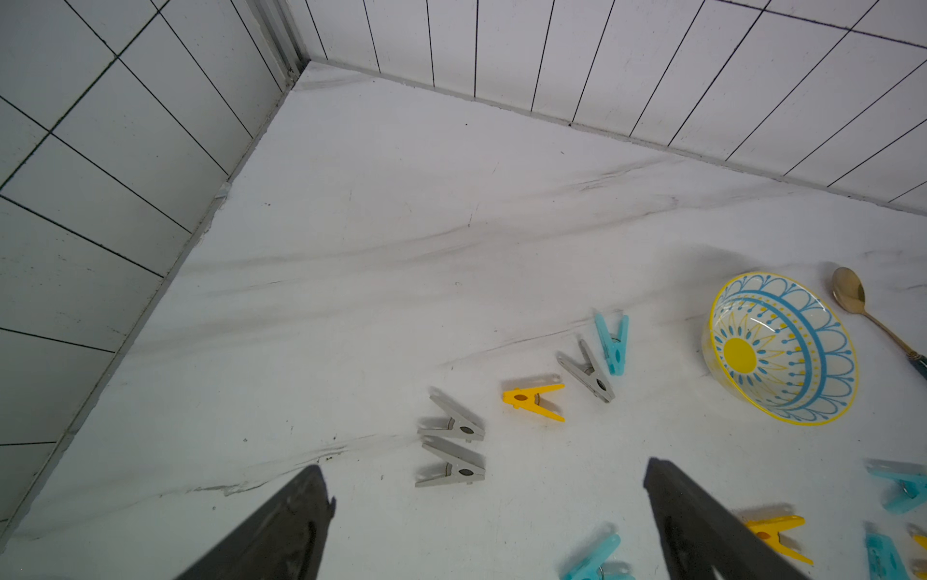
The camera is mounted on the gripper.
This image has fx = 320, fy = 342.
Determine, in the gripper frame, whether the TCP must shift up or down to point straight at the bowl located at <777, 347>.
down
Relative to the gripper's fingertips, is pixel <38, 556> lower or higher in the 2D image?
lower
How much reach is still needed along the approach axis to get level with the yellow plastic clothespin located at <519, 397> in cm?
15.5 centimetres
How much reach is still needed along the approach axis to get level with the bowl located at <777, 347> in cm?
19.2 centimetres
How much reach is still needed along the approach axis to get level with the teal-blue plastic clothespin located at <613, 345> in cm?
19.0 centimetres
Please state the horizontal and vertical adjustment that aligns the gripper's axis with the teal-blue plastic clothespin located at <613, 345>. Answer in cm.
right: 12.8 centimetres, then down: 9.4 centimetres
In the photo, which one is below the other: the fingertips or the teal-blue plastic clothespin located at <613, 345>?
the fingertips
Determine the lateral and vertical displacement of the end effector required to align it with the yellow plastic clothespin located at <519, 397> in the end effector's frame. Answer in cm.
right: 3.8 centimetres, then down: 12.1 centimetres
